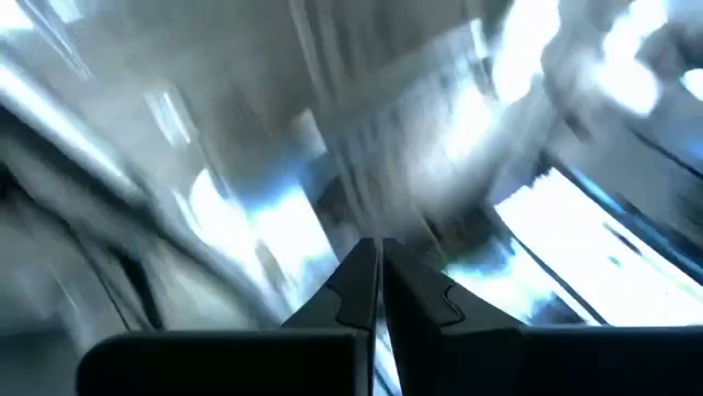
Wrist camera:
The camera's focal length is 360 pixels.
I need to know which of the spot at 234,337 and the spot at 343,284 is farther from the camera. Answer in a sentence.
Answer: Given the spot at 234,337 and the spot at 343,284, the farther one from the lens is the spot at 343,284.
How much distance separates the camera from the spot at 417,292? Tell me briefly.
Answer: The depth of the spot at 417,292 is 2.9 inches.
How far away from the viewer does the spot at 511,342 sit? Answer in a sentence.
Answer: By my estimate, the spot at 511,342 is 1.6 inches from the camera.
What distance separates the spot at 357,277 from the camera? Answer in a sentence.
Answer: The spot at 357,277 has a depth from the camera of 3.1 inches.
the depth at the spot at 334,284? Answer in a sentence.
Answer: The z-distance from the camera to the spot at 334,284 is 3.0 inches.
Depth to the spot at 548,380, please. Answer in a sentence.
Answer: The camera sees the spot at 548,380 at a depth of 1.4 inches.
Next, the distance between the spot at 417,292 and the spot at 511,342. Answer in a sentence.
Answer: The Euclidean distance from the spot at 417,292 to the spot at 511,342 measures 1.3 inches.
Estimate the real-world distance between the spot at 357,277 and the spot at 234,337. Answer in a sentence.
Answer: The estimated distance from the spot at 234,337 to the spot at 357,277 is 1.8 inches.
